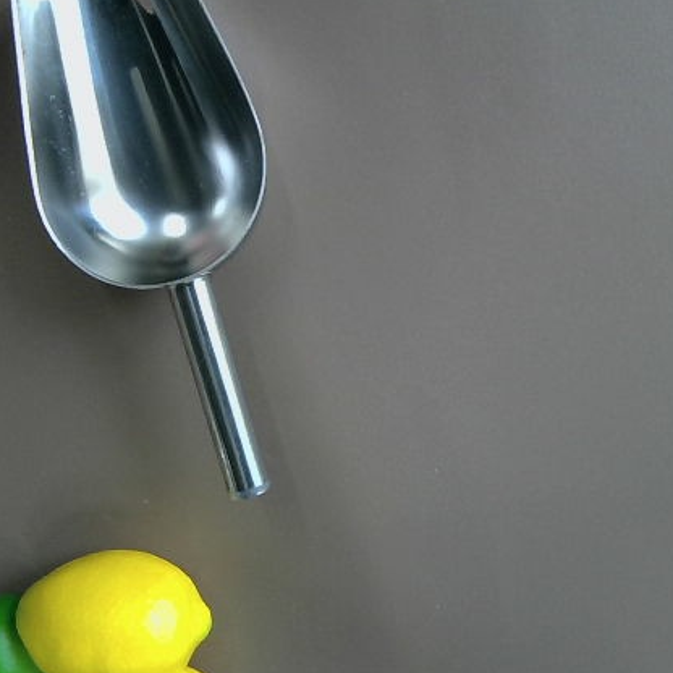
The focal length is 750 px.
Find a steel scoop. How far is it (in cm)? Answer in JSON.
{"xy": [139, 118], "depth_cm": 31.9}
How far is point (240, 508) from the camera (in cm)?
38.2
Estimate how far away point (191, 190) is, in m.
0.323
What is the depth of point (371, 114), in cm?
33.0
